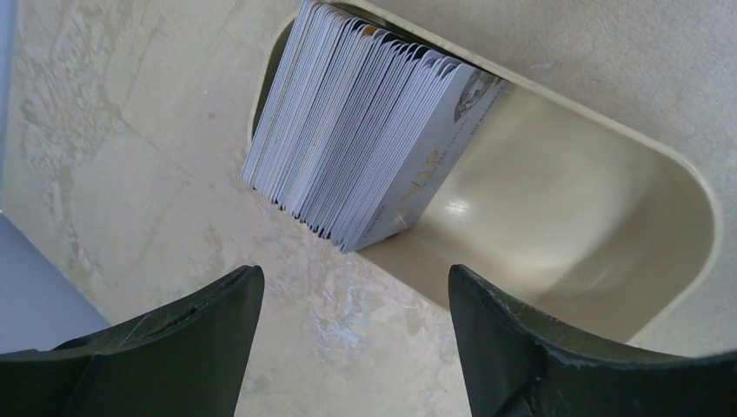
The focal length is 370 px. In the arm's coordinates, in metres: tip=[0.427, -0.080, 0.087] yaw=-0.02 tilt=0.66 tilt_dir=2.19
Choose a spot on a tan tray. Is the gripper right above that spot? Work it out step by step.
Tan tray: at (574, 212)
Spot straight below the gripper: (398, 234)
Error right in the picture: about 0.080 m
Error up in the picture: about 0.017 m
Picture right, in the arm's axes = (cos(yaw), sin(yaw)) = (cos(-0.02), sin(-0.02)) = (1.000, -0.020)
Picture up, in the arm's axes = (-sin(yaw), cos(yaw)) = (0.020, 1.000)
Move = error right * picture right + error up * picture up = 0.080 * (1.000, -0.020) + 0.017 * (0.020, 1.000) = (0.080, 0.015) m
Goal = tip + move = (0.427, -0.080) + (0.080, 0.015) = (0.507, -0.065) m
Length of the move = sqrt(0.080^2 + 0.015^2) = 0.081 m
Lined up (within 0.02 m)? 0.081 >= 0.02, so no
